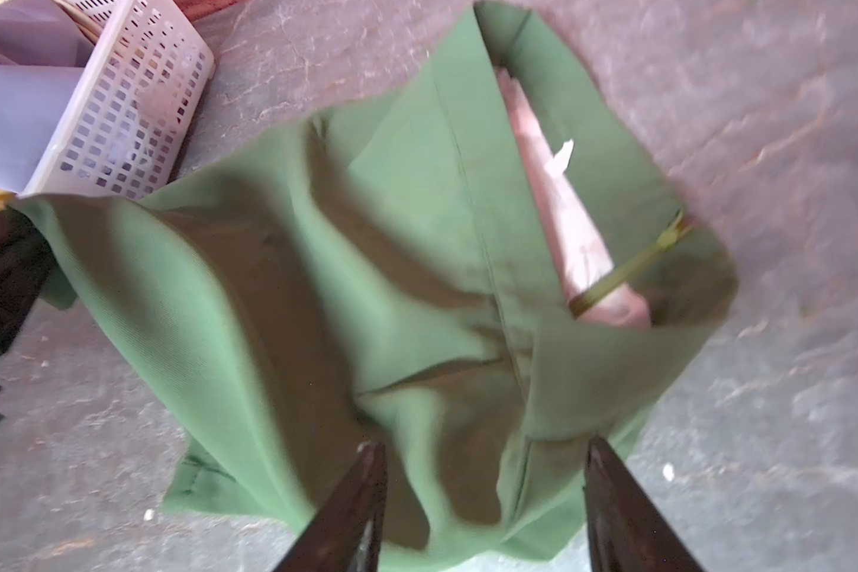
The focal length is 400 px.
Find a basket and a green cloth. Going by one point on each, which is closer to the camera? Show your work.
Basket: pixel (125, 120), depth ≈ 36.1 cm
Green cloth: pixel (326, 295), depth ≈ 25.1 cm
Compare the depths: 25.1 < 36.1
Answer: green cloth
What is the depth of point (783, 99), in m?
0.226
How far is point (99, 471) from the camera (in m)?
0.338
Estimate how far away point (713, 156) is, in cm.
23.1
